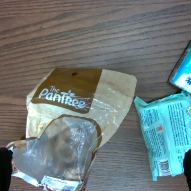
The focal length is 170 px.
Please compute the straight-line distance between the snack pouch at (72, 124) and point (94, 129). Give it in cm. 2.7
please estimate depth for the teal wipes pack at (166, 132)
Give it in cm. 22.4
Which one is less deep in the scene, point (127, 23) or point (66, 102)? point (66, 102)
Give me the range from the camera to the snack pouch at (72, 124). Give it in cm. 21.9
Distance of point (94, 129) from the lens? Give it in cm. 22.1
